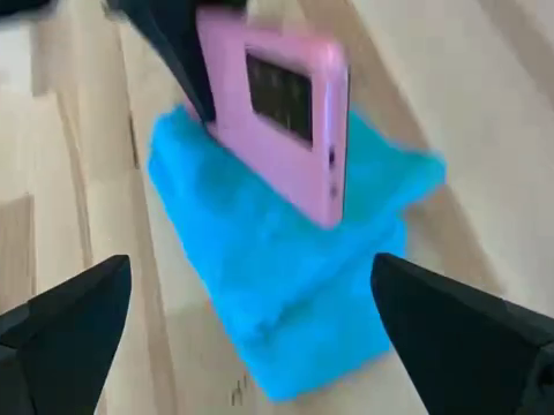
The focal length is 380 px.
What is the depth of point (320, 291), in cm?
19.7
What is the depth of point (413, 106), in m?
0.23
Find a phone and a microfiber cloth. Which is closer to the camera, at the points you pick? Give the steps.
Phone: at (277, 70), depth ~ 10.2 cm
Microfiber cloth: at (283, 270), depth ~ 20.1 cm
Depths: 10.2 < 20.1
Closer: phone
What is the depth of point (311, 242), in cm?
20.0
